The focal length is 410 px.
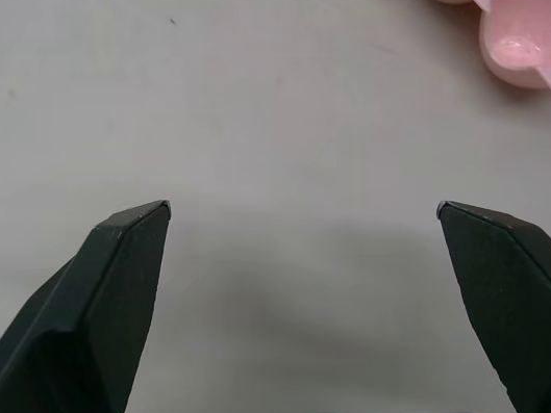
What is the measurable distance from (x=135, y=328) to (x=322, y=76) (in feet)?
0.375

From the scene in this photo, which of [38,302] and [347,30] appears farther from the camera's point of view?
[347,30]

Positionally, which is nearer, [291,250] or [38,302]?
[38,302]

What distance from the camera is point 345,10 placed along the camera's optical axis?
162 mm

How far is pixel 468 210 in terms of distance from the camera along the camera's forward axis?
0.301 ft

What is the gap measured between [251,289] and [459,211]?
0.192ft

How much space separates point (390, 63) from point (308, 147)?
0.048 meters

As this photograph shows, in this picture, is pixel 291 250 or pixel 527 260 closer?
pixel 527 260

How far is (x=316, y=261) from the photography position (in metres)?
0.124

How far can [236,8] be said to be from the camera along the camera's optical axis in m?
0.161

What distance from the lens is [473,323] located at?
0.089 meters

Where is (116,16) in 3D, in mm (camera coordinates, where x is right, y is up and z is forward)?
(-64, 76, 158)

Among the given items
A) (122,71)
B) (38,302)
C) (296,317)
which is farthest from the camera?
(122,71)

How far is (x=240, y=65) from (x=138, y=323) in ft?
0.356

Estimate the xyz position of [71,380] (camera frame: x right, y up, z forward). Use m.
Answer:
(-0.032, -0.027, 0.062)

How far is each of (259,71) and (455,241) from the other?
0.312 ft

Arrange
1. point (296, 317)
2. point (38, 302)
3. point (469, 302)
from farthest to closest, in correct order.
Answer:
1. point (296, 317)
2. point (469, 302)
3. point (38, 302)

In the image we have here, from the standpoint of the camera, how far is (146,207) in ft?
0.298

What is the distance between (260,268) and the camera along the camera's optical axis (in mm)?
121

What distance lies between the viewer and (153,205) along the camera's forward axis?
9.2 cm

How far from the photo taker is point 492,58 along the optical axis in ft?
0.463

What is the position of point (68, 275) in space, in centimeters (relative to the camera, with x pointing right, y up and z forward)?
(-3.3, -1.1, 6.5)

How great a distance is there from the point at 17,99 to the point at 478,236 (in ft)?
0.515
